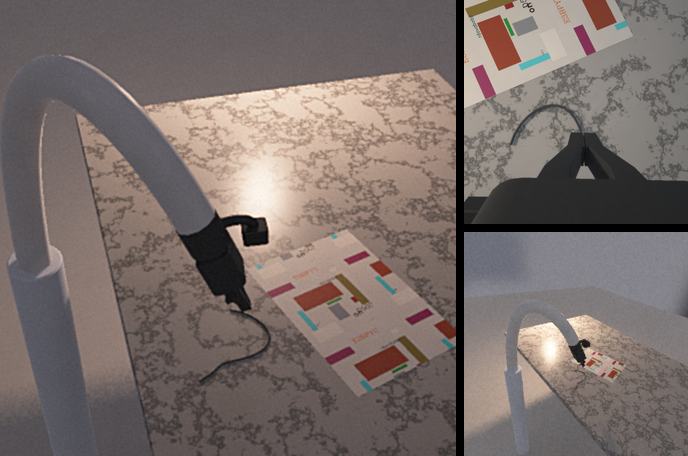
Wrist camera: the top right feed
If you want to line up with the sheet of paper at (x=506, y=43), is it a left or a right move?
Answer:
left
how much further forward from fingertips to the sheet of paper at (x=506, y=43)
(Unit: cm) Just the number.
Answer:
13.7
